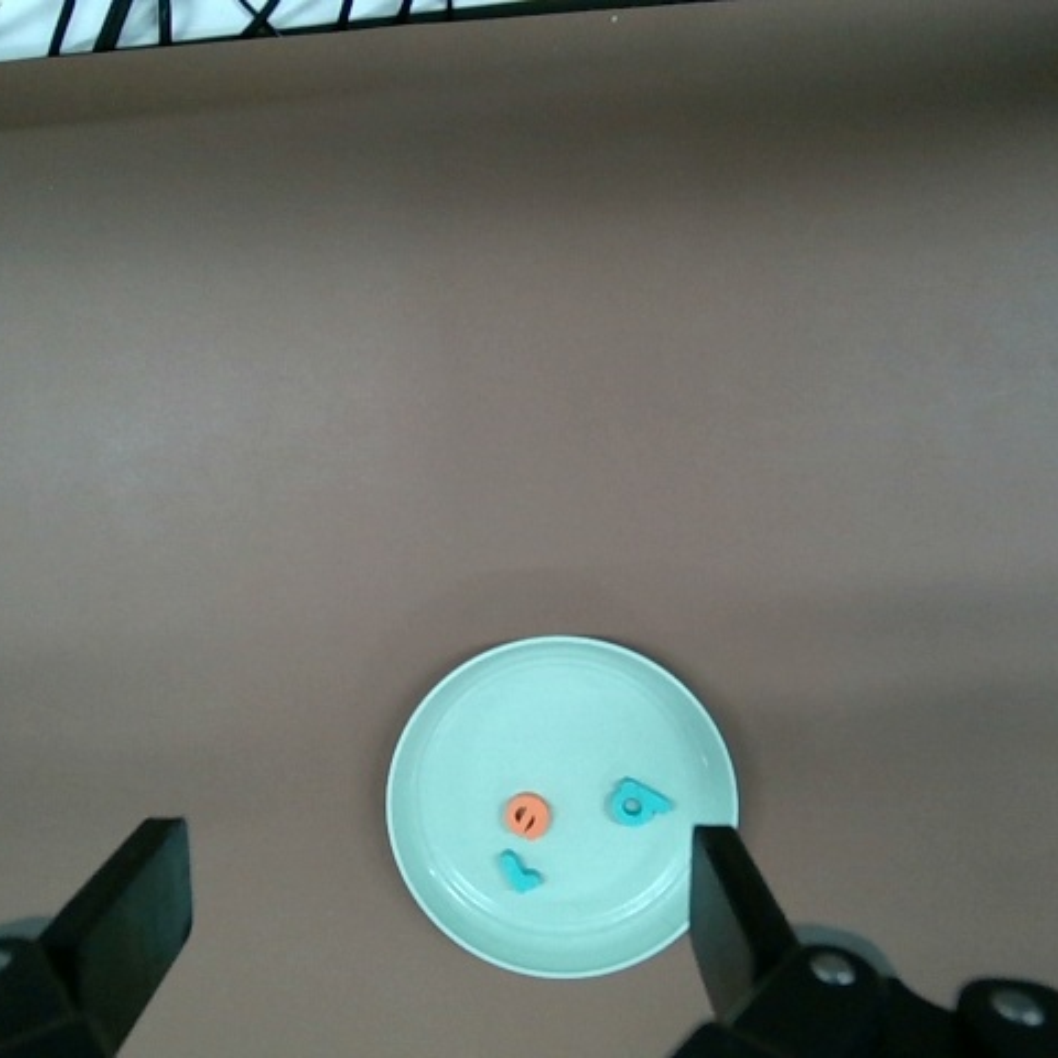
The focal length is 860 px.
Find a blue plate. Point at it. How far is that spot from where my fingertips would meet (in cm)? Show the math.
Where the fingertips would meet: at (447, 843), depth ≈ 16.4 cm
Blue plate: at (569, 721), depth ≈ 49.7 cm
Forward = object depth - fingertip depth = 49.7 - 16.4 = 33.3 cm
Right of the fingertips ≈ 4.9 cm
Down from the fingertips ≈ 5.0 cm
Total distance = √(forward² + right² + down²) = √(33.3² + 4.9² + 5.0²) = 34.0 cm
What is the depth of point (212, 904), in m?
0.522
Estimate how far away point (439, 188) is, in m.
0.489
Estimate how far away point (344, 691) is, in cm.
50.9
